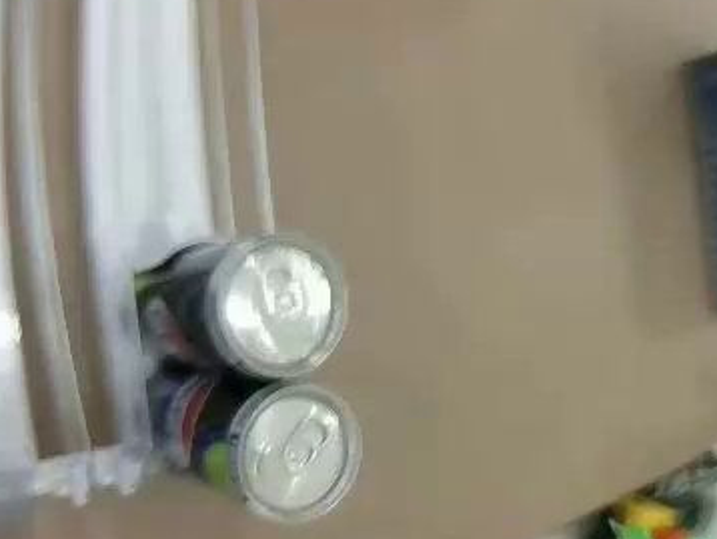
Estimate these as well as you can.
Camera distance of pixel column 85, row 481, in inches? 14 inches
Is it pixel column 71, row 95 or pixel column 609, row 497 that's farther from the camera? pixel column 609, row 497
dist pixel column 507, row 509 to pixel column 541, row 313, in inches? 6 inches
Can you tell how far pixel column 591, row 89 is from the camera, in inches? 24 inches
Identify the one closer to the camera: pixel column 541, row 313 or pixel column 281, row 313. pixel column 281, row 313
What's the distance to pixel column 507, row 509 from the camera position, in inches? 21 inches
Please give distance of pixel column 609, row 497 from pixel column 591, row 89. In inches, please. 14 inches
how far pixel column 71, row 95 from pixel column 85, row 481
In inches, please. 8 inches
